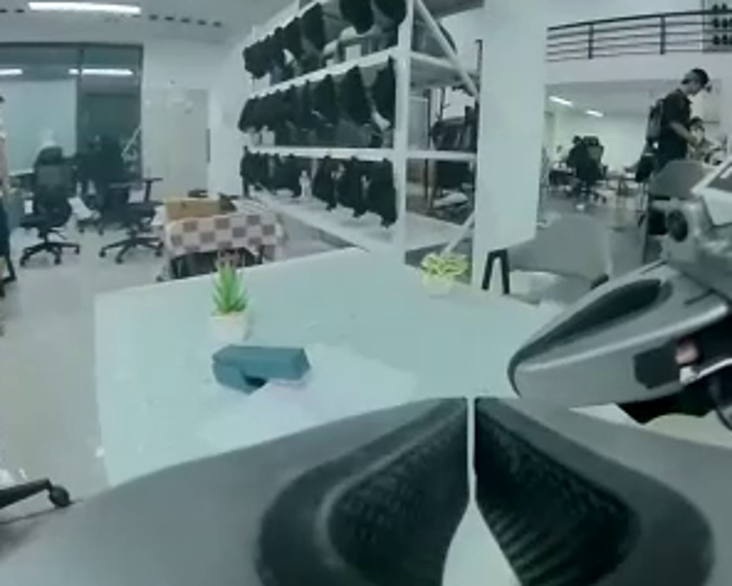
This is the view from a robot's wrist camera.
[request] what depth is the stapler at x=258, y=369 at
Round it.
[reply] Approximately 17 inches
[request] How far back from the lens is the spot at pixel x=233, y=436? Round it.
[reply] Approximately 16 inches
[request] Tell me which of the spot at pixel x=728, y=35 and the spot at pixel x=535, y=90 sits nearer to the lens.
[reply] The spot at pixel x=535, y=90
